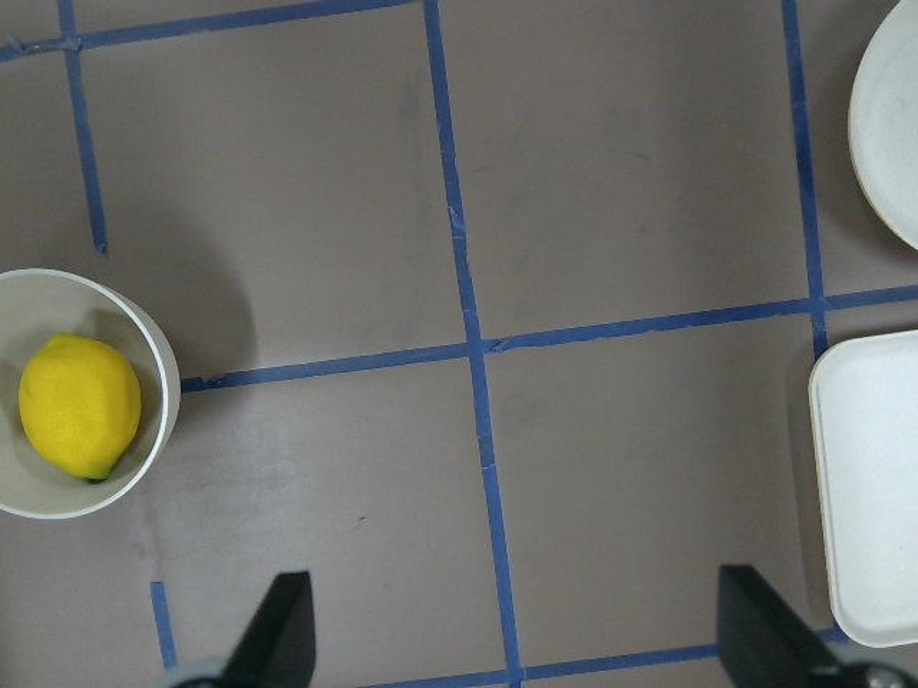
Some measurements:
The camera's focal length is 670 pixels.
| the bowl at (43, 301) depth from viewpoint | 431 mm |
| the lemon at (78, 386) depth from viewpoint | 404 mm |
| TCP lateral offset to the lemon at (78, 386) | 246 mm to the left |
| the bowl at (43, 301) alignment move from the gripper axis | 284 mm to the left / 55 mm up |
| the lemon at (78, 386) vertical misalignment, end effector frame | 5 mm up |
